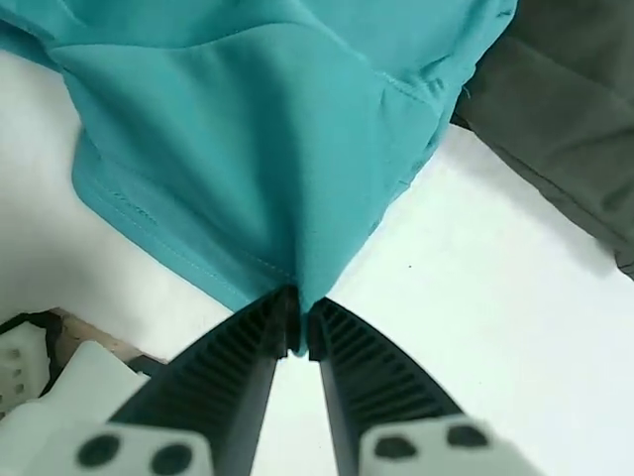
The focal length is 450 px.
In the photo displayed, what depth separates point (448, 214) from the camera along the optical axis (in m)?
0.220

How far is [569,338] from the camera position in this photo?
255 mm

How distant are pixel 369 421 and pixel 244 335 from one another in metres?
0.041

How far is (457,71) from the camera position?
0.173 metres

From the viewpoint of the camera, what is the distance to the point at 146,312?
0.690 feet

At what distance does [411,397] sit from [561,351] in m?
0.208

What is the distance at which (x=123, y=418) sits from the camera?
8.2 centimetres

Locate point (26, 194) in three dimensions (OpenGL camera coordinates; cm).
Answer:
(-12.5, 1.8, -18.7)

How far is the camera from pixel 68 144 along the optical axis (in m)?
0.184

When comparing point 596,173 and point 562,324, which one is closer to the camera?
point 596,173

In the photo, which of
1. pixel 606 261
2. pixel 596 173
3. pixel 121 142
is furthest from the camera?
pixel 606 261

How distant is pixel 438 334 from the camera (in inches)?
9.46

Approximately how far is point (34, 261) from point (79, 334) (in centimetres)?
3.9

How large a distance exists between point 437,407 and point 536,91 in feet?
0.476

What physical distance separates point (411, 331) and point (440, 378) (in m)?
0.036

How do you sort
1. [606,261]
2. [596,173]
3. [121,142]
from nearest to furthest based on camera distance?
[121,142]
[596,173]
[606,261]

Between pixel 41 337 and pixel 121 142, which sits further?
pixel 41 337

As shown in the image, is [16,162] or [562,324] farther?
[562,324]

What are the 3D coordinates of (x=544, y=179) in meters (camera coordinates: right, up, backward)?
(0.095, 0.025, -0.195)

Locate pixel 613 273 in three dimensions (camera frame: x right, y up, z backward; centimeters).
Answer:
(15.7, -1.9, -24.6)

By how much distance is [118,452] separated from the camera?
0.229 ft

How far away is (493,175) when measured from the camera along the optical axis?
21.8 centimetres

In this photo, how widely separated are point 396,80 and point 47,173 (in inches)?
5.80
